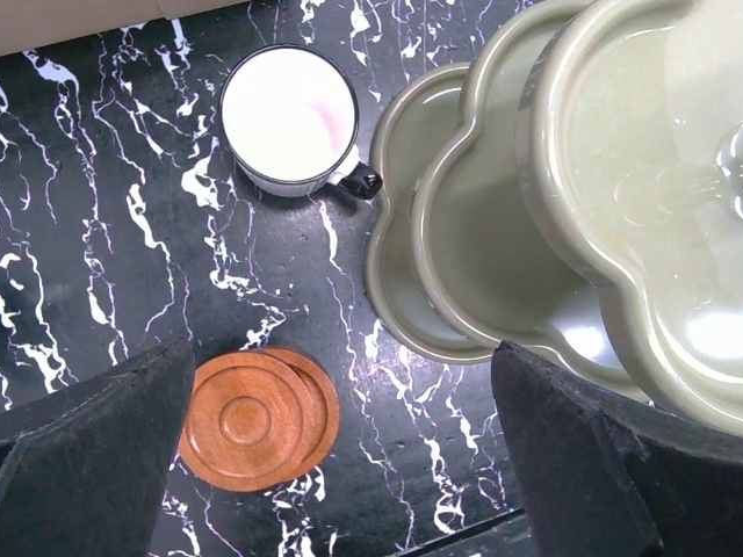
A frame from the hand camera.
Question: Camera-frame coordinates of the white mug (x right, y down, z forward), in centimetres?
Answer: (-3.7, -10.4, 31.7)

